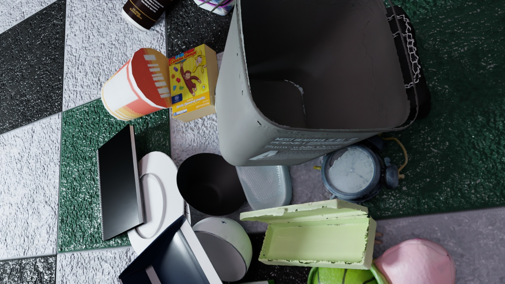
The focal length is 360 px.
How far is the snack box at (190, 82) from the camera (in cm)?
70.9
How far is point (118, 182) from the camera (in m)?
0.742
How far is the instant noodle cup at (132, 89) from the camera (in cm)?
73.4
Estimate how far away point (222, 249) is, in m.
0.559
